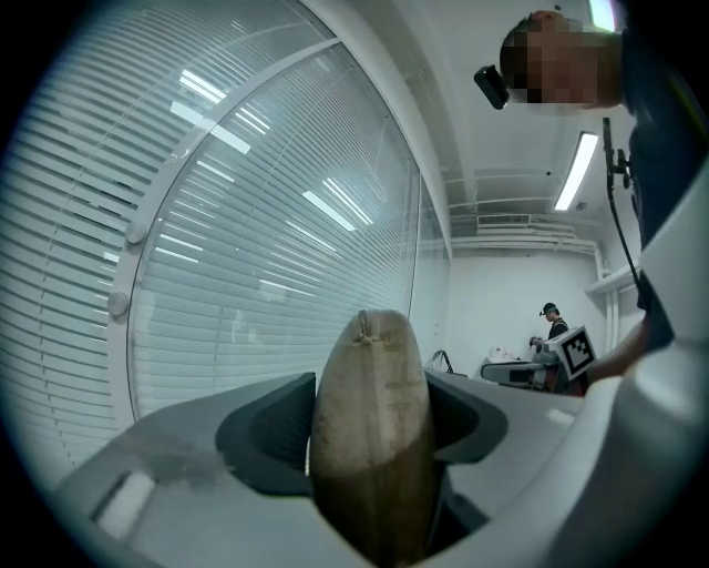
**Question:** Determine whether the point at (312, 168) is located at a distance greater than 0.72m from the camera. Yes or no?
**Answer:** No

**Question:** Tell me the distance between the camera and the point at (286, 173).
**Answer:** 0.358m

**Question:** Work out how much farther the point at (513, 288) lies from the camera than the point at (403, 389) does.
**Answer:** 2.415m

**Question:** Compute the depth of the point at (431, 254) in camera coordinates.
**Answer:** 1.612m

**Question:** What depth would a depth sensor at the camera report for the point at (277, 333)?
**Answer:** 0.371m

